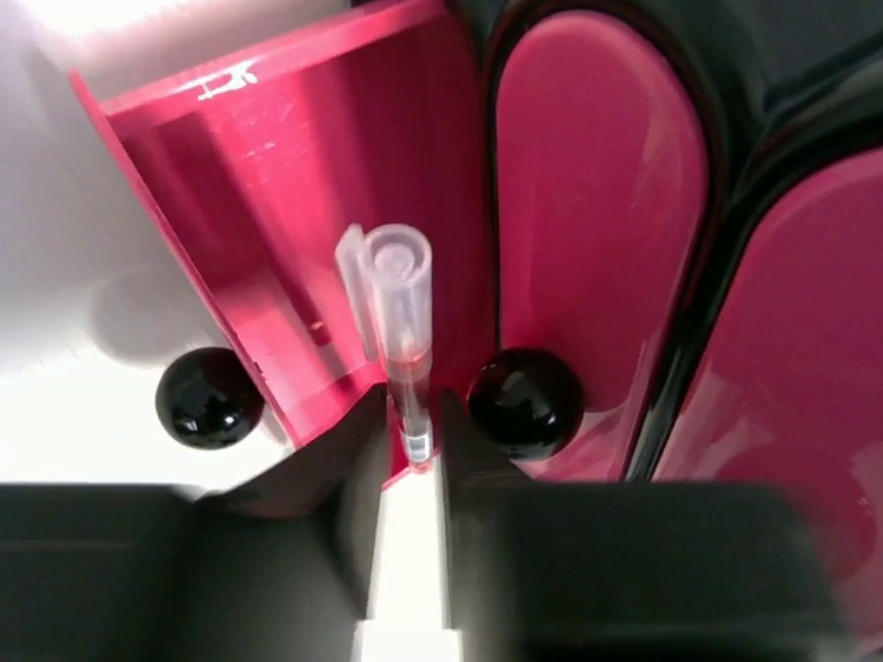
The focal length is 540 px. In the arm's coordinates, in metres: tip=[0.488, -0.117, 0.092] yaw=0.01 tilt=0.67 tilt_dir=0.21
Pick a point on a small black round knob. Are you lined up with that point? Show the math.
Small black round knob: at (210, 403)
Going straight down, the gripper lands at: (411, 397)
Error right in the picture ≈ -0.045 m
Error up in the picture ≈ -0.006 m
Picture right, in the arm's axes = (cos(yaw), sin(yaw)) = (cos(0.01), sin(0.01)) = (1.000, 0.010)
Picture up, in the arm's axes = (-sin(yaw), cos(yaw)) = (-0.010, 1.000)
Move = error right × picture right + error up × picture up = -0.045 × (1.000, 0.010) + (-0.006) × (-0.010, 1.000) = (-0.045, -0.006) m
Goal = tip + move = (0.488, -0.117) + (-0.045, -0.006) = (0.443, -0.123) m
Distance to move = √((-0.045)² + (-0.006)²) = 0.045 m
Lined up (within 0.02 m)? 0.045 ≥ 0.02, so no
